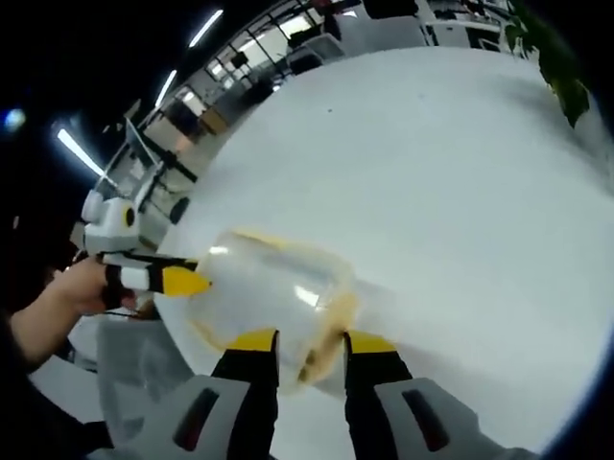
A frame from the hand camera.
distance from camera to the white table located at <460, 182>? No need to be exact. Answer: approx. 18cm
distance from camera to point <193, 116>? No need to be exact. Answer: approx. 398cm
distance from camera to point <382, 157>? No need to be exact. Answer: approx. 26cm
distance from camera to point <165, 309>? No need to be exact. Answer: approx. 36cm
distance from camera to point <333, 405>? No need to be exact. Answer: approx. 14cm
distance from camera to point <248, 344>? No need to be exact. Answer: approx. 8cm
